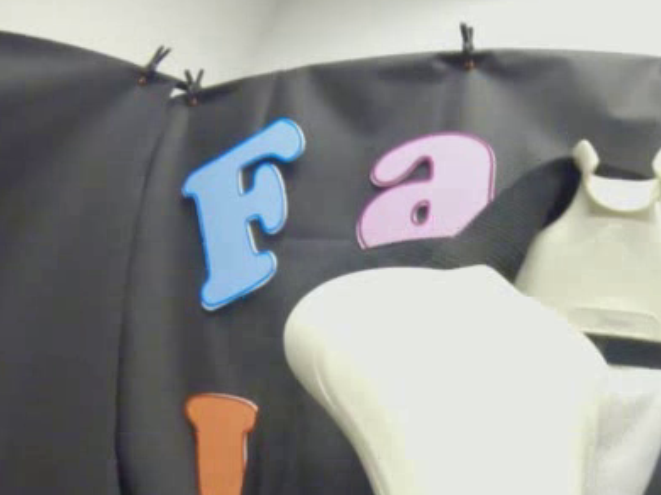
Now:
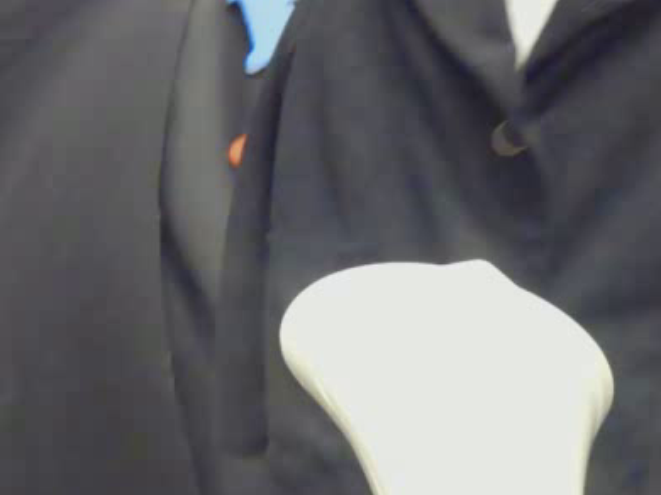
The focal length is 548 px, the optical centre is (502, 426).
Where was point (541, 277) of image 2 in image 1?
out of view
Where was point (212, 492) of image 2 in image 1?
out of view
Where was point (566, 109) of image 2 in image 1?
out of view
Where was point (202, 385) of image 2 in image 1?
out of view
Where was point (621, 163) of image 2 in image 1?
out of view
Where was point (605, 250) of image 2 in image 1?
out of view
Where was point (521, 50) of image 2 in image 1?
out of view
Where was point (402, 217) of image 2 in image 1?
out of view
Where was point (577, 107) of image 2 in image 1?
out of view
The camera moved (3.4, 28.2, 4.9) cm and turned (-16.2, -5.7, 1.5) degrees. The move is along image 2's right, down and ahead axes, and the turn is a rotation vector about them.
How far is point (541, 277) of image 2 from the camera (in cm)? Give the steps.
Match in image 1: out of view, so can't triangulate
Estimated depth ≈ 26.2 cm
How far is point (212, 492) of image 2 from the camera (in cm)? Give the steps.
Match in image 1: out of view, so can't triangulate
Estimated depth ≈ 101.4 cm
